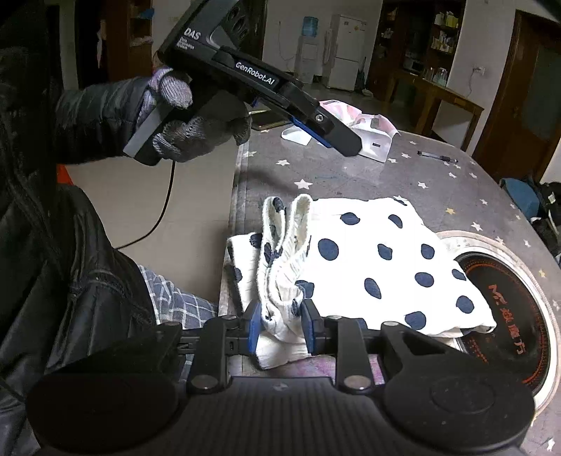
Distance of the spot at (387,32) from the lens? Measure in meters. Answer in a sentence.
The z-distance from the camera to the spot at (387,32) is 3.35 meters.
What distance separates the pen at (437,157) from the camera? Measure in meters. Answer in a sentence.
The depth of the pen at (437,157) is 0.59 meters.
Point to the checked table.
I don't see the checked table anywhere in the frame.
